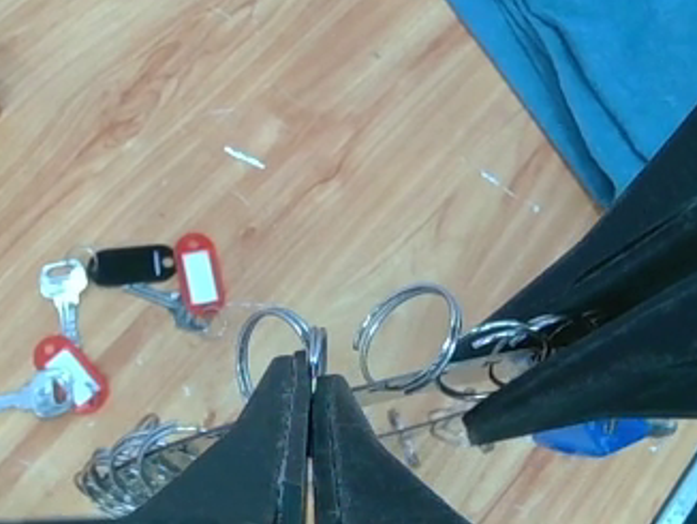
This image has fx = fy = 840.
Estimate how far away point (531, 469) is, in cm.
43.0
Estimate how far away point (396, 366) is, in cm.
44.5
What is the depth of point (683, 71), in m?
0.50
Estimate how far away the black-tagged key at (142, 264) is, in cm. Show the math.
Actual size: about 4.5 cm
Edge pixels: (88, 269), (173, 262)
Size in the image = sqrt((173 - 88)^2 + (269 - 262)^2) = 85 px
Distance = focal length * actual size / size in the image = 840 * 4.5 / 85 = 44.5 cm
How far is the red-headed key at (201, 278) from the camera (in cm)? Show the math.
Actual size: about 4.8 cm
Edge pixels: (195, 233), (206, 316)
Size in the image = sqrt((206 - 195)^2 + (316 - 233)^2) = 84 px
Distance = focal length * actual size / size in the image = 840 * 4.8 / 84 = 48.0 cm
